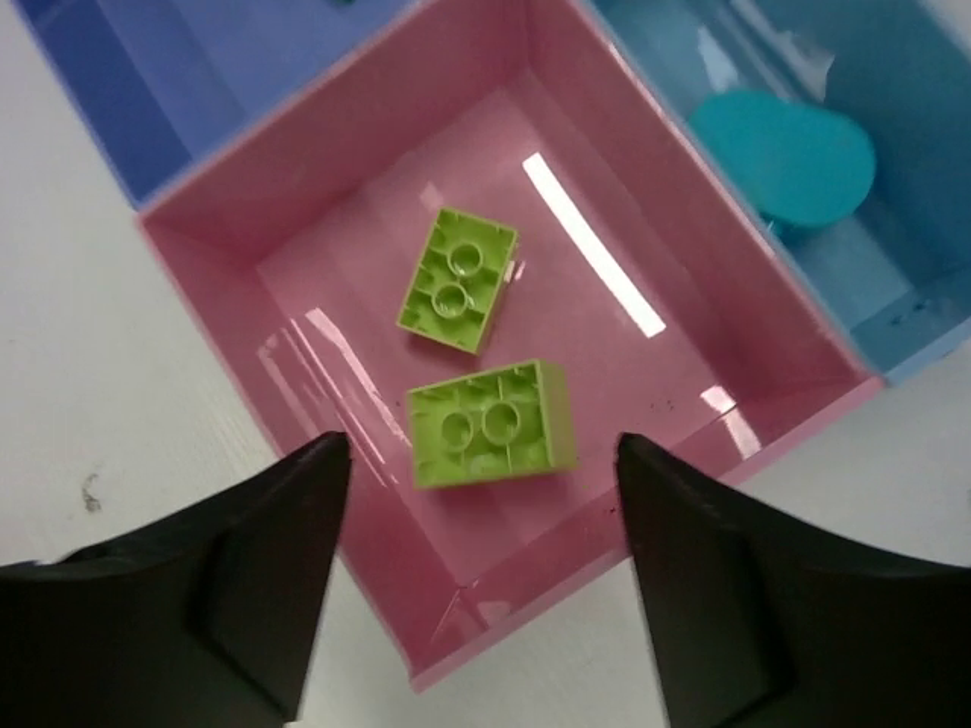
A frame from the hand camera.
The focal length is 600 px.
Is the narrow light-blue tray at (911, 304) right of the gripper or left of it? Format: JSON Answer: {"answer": "right"}
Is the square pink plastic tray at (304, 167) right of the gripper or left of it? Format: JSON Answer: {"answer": "left"}
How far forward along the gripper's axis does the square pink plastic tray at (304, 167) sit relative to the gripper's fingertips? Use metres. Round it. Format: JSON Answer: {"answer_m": 0.11}
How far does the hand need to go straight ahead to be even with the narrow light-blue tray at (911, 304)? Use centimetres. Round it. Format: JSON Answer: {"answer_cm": 6}
